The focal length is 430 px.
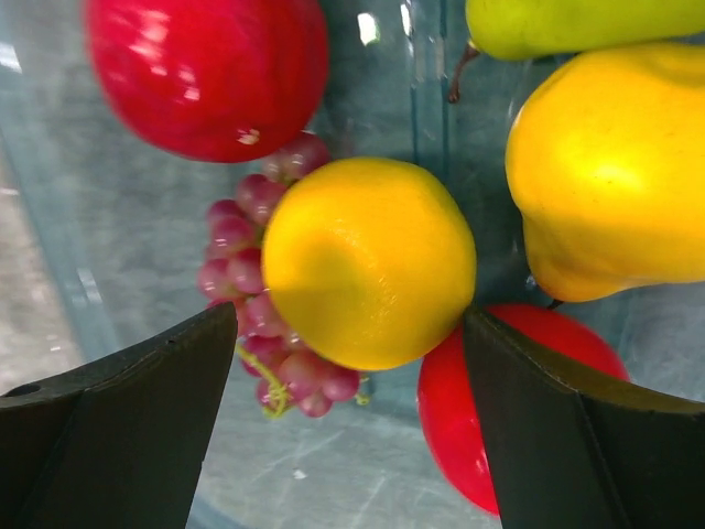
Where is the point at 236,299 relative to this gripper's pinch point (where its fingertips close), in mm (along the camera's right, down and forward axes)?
(-45, -4, 24)

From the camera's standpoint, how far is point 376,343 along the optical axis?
138 millimetres

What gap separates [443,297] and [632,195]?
2.24 inches

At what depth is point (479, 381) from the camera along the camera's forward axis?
12.5 centimetres

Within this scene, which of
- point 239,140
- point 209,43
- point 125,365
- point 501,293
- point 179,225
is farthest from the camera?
point 179,225

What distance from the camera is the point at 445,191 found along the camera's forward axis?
144 mm

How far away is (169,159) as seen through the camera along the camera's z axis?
0.212 metres

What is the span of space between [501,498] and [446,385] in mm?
47

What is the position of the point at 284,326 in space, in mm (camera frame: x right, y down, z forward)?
(-30, 26, 173)

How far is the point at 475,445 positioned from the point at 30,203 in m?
0.270

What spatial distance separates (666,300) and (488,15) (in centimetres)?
13.5

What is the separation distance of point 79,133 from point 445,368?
214 mm

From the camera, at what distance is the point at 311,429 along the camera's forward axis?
26.0 centimetres

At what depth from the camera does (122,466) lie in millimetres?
81

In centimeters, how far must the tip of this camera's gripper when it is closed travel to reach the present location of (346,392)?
5.9

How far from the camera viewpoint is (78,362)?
29.4 centimetres

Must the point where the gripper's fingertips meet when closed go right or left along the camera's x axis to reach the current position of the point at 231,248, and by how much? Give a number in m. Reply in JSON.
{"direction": "left", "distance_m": 0.047}

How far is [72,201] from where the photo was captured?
0.784ft

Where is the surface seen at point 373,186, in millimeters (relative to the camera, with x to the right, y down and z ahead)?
(4, -23, 131)

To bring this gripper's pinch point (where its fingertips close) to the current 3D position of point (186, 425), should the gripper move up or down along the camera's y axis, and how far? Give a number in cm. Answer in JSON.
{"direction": "down", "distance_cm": 2.3}

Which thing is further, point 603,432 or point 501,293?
point 501,293

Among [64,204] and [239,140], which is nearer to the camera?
[239,140]

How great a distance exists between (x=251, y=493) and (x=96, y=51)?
0.936 feet

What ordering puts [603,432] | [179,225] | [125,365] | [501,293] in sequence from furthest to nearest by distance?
[179,225] → [501,293] → [125,365] → [603,432]

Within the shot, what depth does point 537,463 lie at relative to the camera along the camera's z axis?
84 millimetres

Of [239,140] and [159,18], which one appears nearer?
[159,18]

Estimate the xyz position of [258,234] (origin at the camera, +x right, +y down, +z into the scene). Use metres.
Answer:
(-0.042, -0.011, 0.175)
